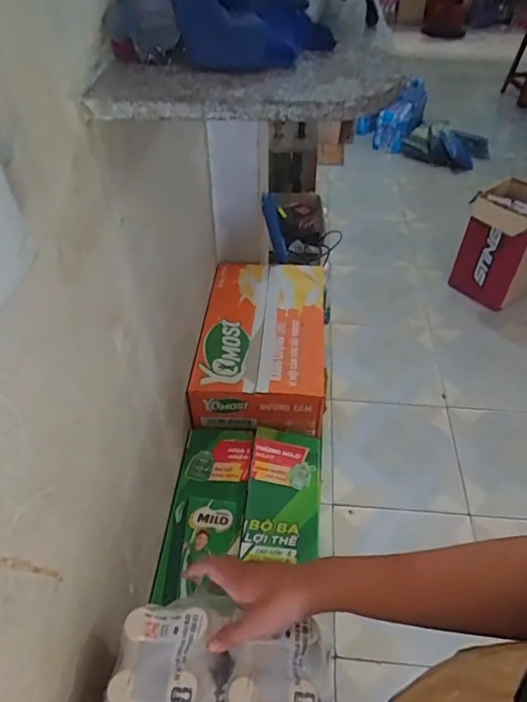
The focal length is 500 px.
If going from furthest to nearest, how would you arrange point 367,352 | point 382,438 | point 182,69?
1. point 367,352
2. point 382,438
3. point 182,69

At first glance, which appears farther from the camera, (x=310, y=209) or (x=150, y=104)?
(x=310, y=209)

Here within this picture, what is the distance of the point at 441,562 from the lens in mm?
458

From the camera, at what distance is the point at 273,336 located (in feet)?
3.519

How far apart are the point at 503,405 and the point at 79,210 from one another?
1.683 m

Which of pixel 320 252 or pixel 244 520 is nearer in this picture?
pixel 244 520

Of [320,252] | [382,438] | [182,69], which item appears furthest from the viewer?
[382,438]

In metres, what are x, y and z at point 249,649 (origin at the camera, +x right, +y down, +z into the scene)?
(-0.014, 0.295, 0.495)

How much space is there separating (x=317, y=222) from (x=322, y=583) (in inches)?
51.46

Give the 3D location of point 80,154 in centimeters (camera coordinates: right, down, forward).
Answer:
(-16.5, -17.7, 44.9)

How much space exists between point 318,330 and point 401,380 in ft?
2.629

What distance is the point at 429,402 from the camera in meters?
1.767

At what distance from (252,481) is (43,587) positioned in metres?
0.489

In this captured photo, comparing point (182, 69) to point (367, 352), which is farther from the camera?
point (367, 352)

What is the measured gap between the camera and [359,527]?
4.850 ft

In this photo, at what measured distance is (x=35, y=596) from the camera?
0.416 metres

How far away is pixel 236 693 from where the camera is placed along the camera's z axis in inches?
18.72

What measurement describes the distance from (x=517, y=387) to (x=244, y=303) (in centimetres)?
118.7

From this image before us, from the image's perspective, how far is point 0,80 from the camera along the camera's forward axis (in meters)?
0.338

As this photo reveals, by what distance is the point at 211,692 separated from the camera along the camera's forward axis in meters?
0.499

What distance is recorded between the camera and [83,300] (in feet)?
1.575

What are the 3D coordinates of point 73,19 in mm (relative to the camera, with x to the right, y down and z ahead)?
(-164, -287, 432)

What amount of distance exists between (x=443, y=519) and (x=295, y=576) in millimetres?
1110
